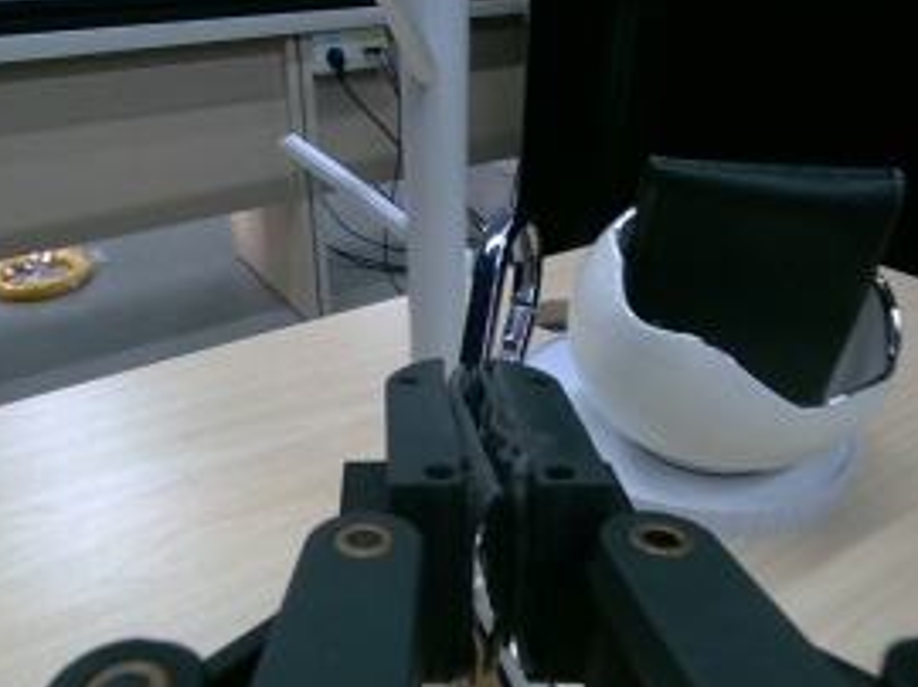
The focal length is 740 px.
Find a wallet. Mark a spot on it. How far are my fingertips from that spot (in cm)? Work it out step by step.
Where the fingertips would meet: at (470, 420), depth ≈ 11.4 cm
Wallet: at (756, 243), depth ≈ 28.6 cm
Forward = object depth − fingertip depth = 28.6 − 11.4 = 17.2 cm
Right of the fingertips ≈ 12.6 cm
Down from the fingertips ≈ -5.7 cm
Total distance = √(forward² + right² + down²) = √(17.2² + 12.6² + (-5.7)²) = 22.1 cm
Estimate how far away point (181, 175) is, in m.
1.356
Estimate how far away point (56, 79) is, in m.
1.196
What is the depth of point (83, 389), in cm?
40.1
